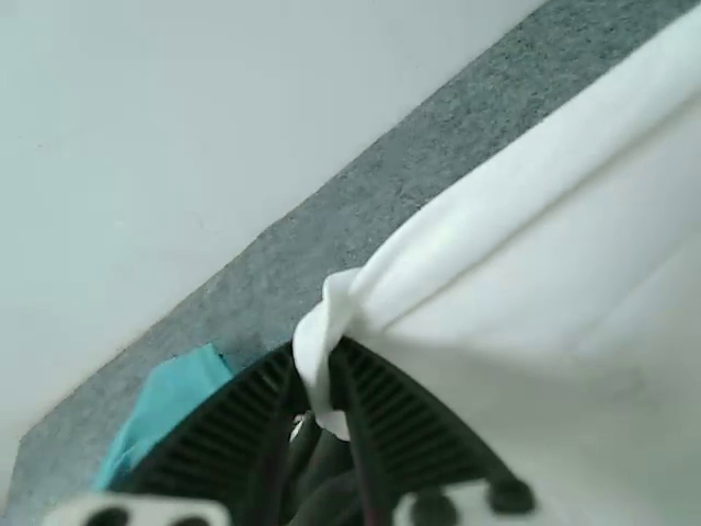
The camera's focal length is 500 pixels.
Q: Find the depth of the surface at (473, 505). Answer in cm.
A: 7.4 centimetres
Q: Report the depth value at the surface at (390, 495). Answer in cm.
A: 8.1 centimetres
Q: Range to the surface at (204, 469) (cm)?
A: 8.7 centimetres
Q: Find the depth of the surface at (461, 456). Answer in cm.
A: 8.7 centimetres
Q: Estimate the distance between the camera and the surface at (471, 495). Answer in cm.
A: 7.6 centimetres
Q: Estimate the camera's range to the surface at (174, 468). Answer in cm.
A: 8.6 centimetres
